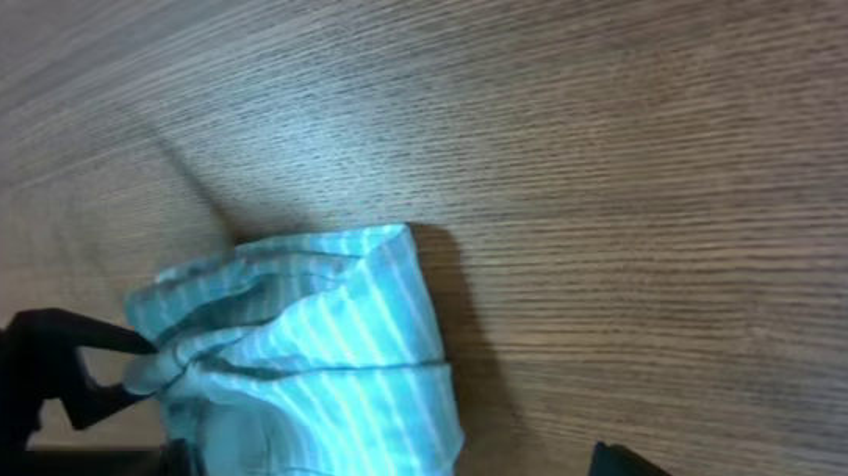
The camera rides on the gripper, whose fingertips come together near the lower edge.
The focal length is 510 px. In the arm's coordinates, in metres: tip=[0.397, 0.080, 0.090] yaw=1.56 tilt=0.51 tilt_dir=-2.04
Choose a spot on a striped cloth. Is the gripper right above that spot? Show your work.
Striped cloth: pixel (296, 376)
Going straight down, the gripper lands at: (531, 325)
Gap right in the image ≈ -0.089 m
Gap up in the image ≈ -0.028 m
Image right, in the arm's axes = (cos(yaw), sin(yaw)) = (cos(1.56), sin(1.56)) = (0.011, 1.000)
Image up, in the arm's axes = (-sin(yaw), cos(yaw)) = (-1.000, 0.011)
Move = gap right * image right + gap up * image up = -0.089 * (0.011, 1.000) + (-0.028) * (-1.000, 0.011) = (0.027, -0.089) m
Goal = tip + move = (0.397, 0.080) + (0.027, -0.089) = (0.424, -0.009) m
Length of the move = sqrt(0.027^2 + (-0.089)^2) = 0.093 m
Lined up (within 0.02 m)? 0.093 >= 0.02, so no
